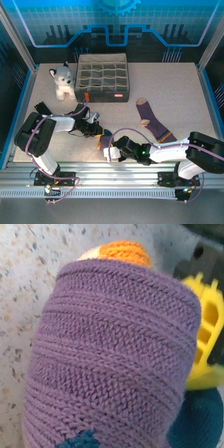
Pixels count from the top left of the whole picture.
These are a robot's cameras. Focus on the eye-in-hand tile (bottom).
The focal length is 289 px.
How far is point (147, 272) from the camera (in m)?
0.067
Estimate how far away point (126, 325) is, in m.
0.065
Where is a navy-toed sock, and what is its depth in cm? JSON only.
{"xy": [109, 366], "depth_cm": 6.3}
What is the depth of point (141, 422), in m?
0.065
